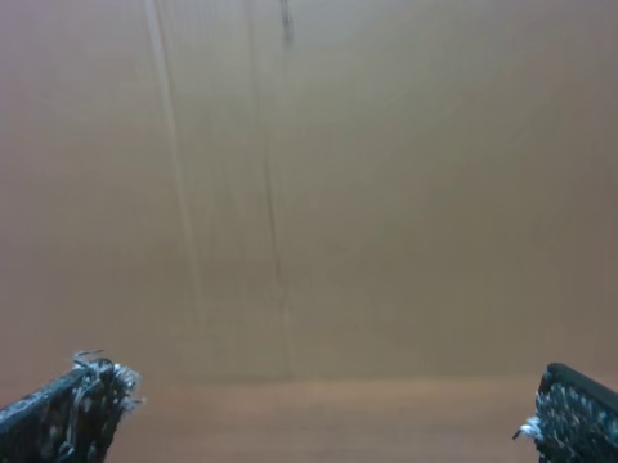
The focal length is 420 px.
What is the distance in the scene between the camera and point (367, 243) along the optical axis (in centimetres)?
61.2

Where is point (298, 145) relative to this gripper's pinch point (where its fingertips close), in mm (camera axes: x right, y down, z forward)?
(-20, -155, 497)

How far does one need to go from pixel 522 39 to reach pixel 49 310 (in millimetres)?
839

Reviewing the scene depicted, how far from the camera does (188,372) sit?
0.725 metres

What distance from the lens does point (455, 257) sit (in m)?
0.593

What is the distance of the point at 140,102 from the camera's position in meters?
0.617

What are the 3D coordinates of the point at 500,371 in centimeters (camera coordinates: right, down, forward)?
(29.6, 21.6, 62.6)

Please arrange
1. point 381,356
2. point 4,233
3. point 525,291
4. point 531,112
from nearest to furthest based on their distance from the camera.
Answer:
point 531,112 → point 525,291 → point 381,356 → point 4,233

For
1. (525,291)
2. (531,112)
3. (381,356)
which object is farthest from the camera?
(381,356)

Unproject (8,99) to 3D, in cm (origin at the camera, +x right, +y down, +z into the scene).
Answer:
(-45.1, -19.9, 65.4)

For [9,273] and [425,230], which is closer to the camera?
[425,230]

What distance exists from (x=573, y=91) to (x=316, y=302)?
0.459m

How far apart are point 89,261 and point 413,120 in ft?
1.826

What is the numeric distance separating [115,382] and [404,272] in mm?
552

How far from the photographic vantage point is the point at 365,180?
588 millimetres

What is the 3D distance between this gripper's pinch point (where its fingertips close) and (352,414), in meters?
0.549

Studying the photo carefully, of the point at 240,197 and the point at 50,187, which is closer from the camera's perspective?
the point at 240,197

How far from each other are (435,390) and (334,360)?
16.2 cm

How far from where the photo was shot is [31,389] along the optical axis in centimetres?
79.4

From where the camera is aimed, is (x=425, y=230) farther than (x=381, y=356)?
No

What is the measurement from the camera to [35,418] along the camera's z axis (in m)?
0.070

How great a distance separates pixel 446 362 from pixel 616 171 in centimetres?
36.1

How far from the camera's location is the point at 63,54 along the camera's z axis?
24.39 inches

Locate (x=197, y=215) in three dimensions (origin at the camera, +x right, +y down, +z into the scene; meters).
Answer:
(-0.168, -0.025, 0.648)

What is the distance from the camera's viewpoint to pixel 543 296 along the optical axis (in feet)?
1.919

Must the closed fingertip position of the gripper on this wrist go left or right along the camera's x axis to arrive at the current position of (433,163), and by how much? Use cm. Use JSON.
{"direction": "right", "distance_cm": 16.6}

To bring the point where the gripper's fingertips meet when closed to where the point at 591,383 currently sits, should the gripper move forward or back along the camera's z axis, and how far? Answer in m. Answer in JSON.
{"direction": "back", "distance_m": 0.018}
